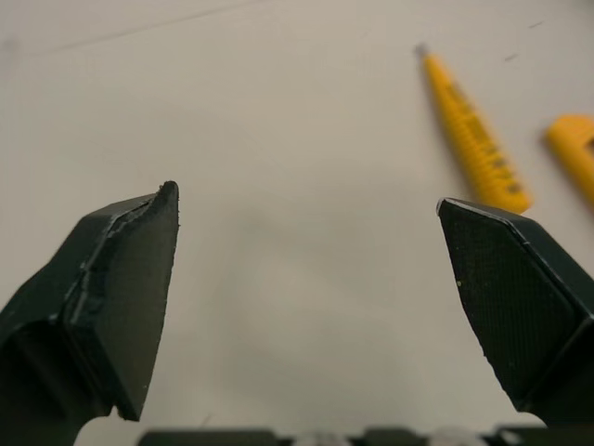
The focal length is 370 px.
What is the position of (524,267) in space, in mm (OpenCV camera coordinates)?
(41, 8, 65)

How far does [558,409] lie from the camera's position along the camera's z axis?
61mm

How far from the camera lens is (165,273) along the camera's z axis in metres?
0.086

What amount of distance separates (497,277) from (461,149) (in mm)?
144

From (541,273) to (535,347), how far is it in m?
0.013

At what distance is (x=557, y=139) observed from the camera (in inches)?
7.81

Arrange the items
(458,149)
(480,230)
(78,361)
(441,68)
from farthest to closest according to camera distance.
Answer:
(441,68) > (458,149) > (480,230) > (78,361)

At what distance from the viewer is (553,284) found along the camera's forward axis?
2.35 inches

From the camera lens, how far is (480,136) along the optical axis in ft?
0.648

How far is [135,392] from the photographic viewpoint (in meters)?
0.067

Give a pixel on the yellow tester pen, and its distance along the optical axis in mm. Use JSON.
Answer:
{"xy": [474, 140], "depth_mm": 196}

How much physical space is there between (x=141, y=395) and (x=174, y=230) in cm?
4.1

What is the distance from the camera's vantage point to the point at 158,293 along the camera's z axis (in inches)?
3.15

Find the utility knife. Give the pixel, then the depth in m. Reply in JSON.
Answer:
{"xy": [574, 154], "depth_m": 0.189}

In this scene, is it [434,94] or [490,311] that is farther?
[434,94]

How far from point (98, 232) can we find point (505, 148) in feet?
0.688

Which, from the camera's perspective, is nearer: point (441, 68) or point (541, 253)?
point (541, 253)

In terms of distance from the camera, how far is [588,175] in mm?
178

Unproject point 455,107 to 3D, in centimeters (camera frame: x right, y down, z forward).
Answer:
(9.4, -6.8, 21.4)
